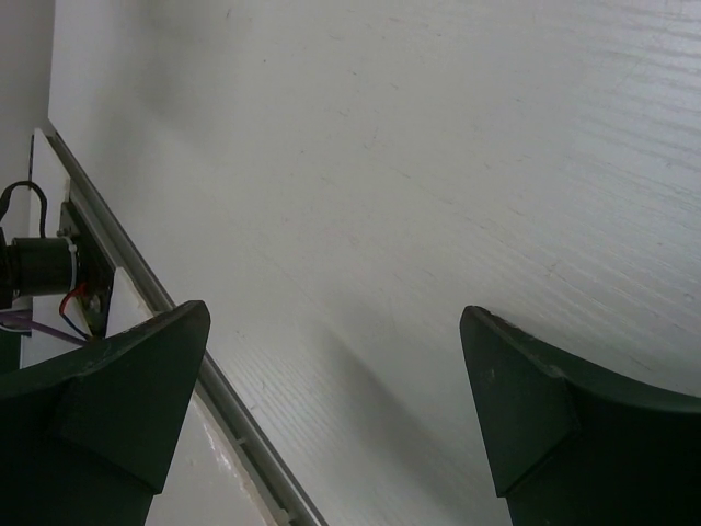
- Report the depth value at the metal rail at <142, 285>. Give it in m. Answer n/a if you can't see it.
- 0.377 m
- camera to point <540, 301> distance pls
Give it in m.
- 0.134 m
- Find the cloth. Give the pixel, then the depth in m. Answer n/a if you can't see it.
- n/a
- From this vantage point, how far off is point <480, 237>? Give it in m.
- 0.147 m
